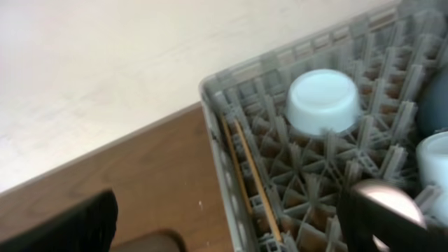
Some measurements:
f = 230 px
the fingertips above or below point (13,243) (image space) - Above.
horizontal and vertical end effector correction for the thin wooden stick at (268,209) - Right by 0.07 metres; down by 0.18 metres.
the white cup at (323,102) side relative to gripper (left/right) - Right.
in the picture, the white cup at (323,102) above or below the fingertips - Above.
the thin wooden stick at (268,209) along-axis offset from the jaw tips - 0.18 metres.
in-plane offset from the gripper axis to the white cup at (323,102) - Right by 0.15 metres; down by 0.04 metres.
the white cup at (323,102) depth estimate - 0.34 metres.
